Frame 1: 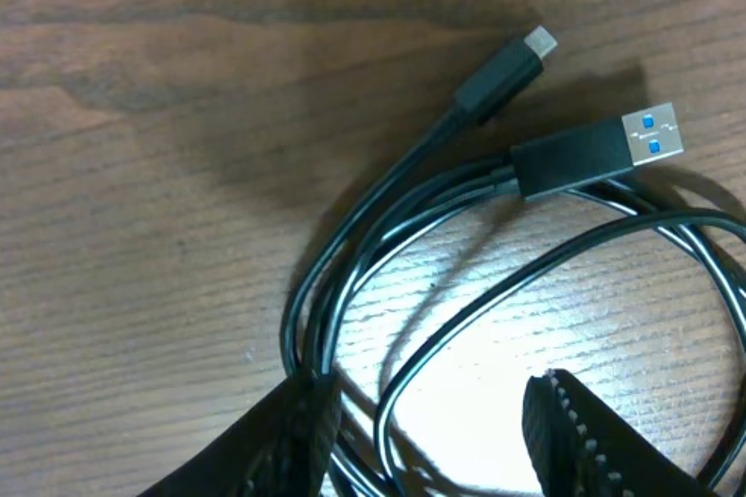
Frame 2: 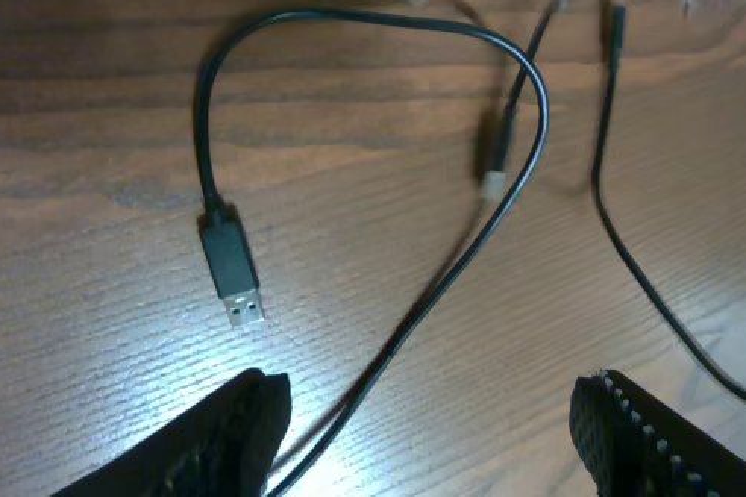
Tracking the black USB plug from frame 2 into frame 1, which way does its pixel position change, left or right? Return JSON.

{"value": "right"}

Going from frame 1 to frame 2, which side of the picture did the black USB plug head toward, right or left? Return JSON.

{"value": "left"}

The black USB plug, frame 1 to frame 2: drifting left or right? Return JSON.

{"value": "left"}

